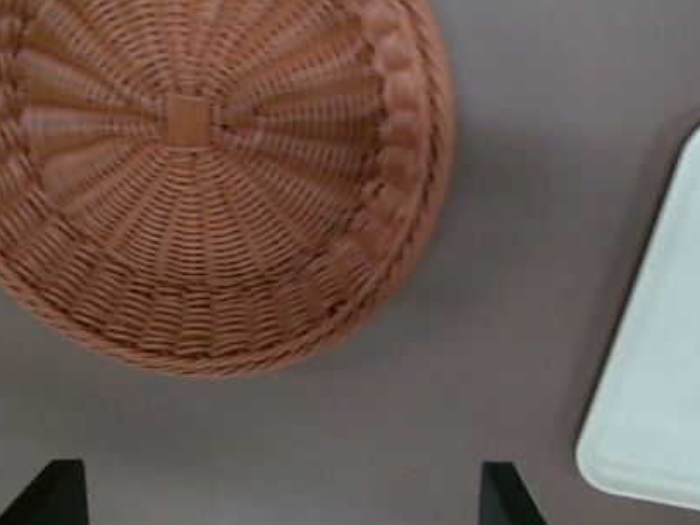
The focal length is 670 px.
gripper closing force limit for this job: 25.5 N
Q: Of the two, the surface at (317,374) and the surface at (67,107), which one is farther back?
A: the surface at (317,374)
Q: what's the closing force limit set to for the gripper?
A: the gripper's closing force limit is set to 25.5 N.
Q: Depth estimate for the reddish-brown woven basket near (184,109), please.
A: 383 millimeters
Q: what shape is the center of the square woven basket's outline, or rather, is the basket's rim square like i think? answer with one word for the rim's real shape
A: round
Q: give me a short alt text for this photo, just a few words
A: woven basket and pale tray on grey surface
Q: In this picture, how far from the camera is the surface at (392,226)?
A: 364 millimeters
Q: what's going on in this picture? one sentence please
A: a round brown woven basket sits on a plain grey surface next to a pale, round-cornered tray-like object that's partly out of frame, with two dark gripper tips at the bottom edge.
